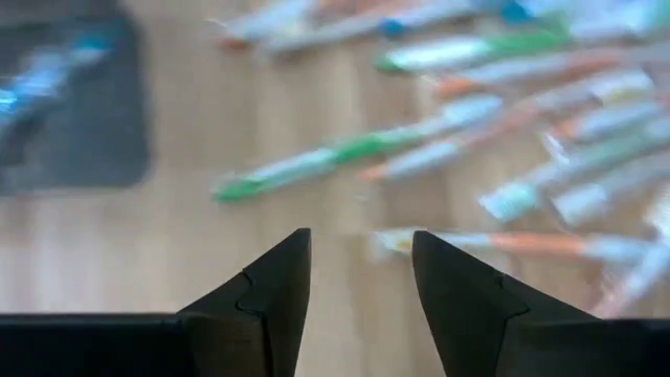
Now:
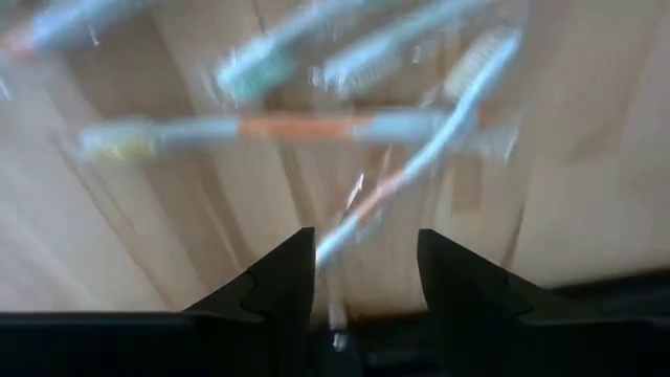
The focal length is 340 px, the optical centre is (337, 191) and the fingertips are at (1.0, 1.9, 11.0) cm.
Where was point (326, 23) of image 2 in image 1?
[560, 176]
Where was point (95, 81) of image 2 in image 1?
[396, 202]
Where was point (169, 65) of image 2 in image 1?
[446, 198]
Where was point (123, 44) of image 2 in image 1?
[419, 185]
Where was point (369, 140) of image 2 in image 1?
[588, 259]
